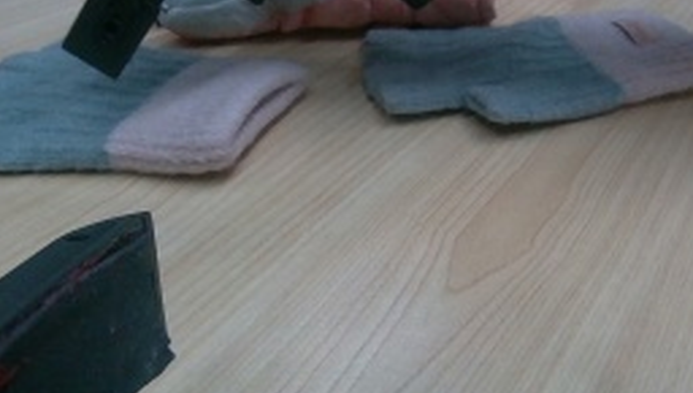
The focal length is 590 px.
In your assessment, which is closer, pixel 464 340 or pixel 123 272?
pixel 123 272

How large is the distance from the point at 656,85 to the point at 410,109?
0.110 meters

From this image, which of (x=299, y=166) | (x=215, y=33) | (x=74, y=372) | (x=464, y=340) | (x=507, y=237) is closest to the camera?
(x=74, y=372)

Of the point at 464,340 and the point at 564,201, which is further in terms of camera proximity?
the point at 564,201

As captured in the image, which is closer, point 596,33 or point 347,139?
point 347,139

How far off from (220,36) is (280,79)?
0.303 feet

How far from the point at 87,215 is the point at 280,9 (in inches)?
6.22

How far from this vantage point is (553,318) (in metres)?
0.162

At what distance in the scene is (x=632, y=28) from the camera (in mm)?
288

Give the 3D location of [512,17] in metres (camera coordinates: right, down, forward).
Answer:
(0.100, -0.106, 0.346)

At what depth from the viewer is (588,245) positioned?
18.5 cm

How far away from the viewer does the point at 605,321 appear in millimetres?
160

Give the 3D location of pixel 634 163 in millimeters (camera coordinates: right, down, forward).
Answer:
(112, -13, 220)

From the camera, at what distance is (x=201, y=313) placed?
0.174 meters

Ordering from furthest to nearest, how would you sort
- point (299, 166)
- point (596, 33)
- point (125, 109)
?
point (596, 33) > point (125, 109) > point (299, 166)

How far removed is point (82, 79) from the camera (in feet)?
0.932

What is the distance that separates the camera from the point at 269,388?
0.151 meters

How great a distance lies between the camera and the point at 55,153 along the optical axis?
0.237 meters

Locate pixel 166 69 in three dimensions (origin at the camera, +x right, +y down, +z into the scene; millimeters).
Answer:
(-84, -60, 287)

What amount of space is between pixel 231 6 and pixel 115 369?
27.1cm

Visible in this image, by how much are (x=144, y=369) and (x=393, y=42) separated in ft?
0.795

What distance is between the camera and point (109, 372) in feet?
0.261

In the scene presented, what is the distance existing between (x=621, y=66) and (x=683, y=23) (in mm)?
107
